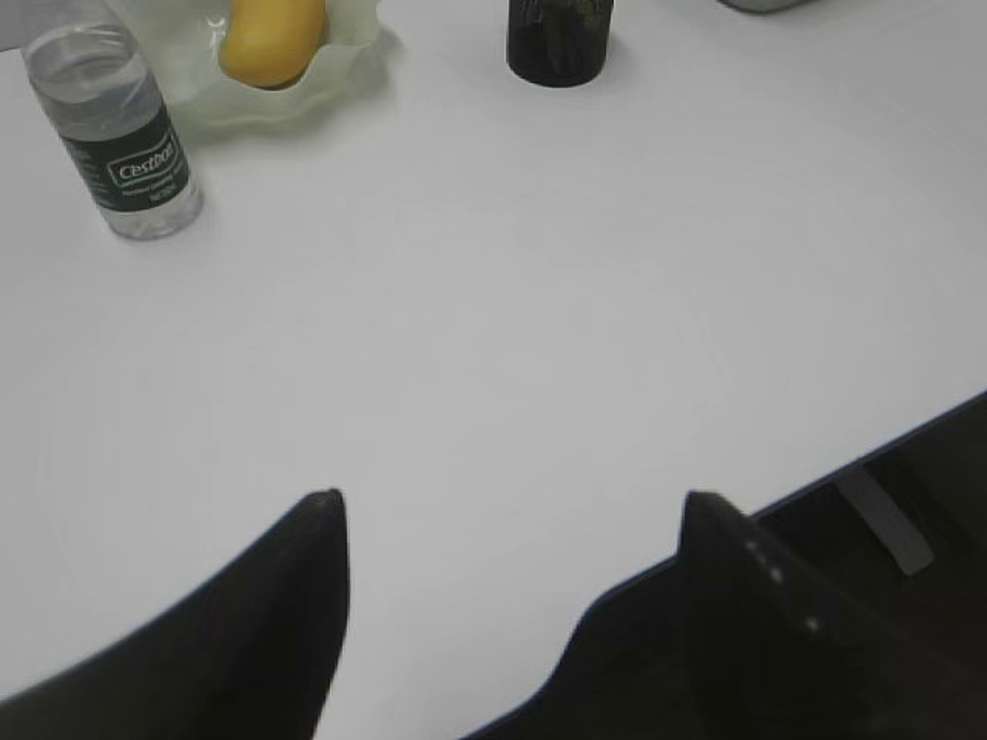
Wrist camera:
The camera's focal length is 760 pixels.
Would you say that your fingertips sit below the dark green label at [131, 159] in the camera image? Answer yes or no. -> yes
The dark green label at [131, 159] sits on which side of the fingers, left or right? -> left
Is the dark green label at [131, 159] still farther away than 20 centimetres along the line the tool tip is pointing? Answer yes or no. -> yes
